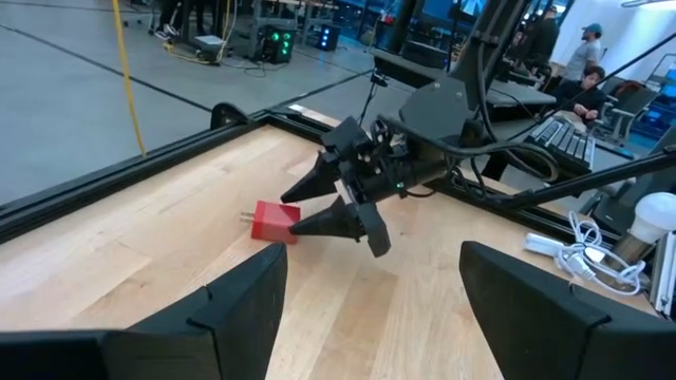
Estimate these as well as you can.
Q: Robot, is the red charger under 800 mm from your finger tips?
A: yep
